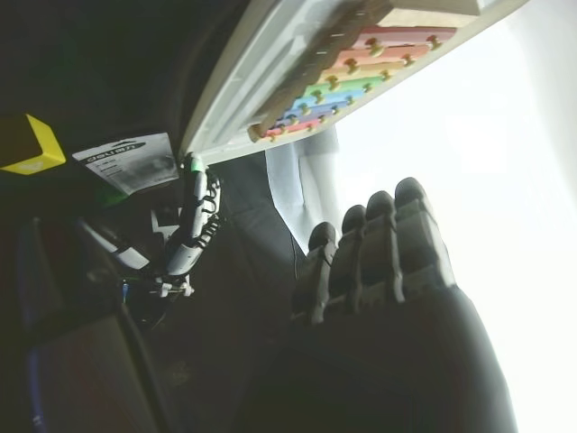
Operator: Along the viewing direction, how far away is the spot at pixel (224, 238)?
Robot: 0.788 m.
